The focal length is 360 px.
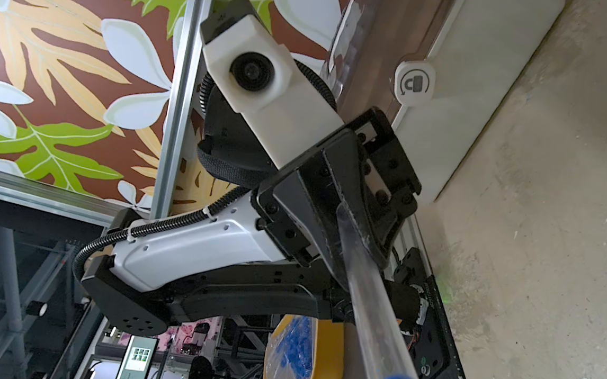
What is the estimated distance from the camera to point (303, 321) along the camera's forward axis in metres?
0.789

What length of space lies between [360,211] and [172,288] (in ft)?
1.117

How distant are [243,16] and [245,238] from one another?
214 mm

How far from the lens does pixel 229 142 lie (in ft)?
0.978

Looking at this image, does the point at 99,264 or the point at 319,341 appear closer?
the point at 99,264

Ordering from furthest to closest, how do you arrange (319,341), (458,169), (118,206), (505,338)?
(118,206), (319,341), (458,169), (505,338)

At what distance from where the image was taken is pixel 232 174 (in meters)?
0.320

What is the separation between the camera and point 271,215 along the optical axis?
9.23 inches

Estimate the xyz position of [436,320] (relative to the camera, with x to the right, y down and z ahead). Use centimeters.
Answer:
(18.1, 16.6, 44.7)

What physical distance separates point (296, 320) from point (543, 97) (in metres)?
0.640

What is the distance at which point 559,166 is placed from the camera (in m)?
0.333

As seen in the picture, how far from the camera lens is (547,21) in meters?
0.401

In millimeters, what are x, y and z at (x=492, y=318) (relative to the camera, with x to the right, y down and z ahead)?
(212, 135, 358)

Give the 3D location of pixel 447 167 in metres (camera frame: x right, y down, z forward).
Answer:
(0.217, -0.032, 0.513)

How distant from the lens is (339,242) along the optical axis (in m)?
0.182

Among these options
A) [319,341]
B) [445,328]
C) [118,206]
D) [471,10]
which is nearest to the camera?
[471,10]

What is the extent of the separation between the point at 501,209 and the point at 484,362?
17.1 cm

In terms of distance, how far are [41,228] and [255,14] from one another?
0.876m

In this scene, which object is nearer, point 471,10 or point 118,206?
point 471,10

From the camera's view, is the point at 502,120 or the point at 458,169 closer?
the point at 502,120

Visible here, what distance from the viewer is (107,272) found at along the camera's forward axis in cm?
41.6

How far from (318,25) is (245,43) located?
17.40 inches

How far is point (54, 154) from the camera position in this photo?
0.724 m
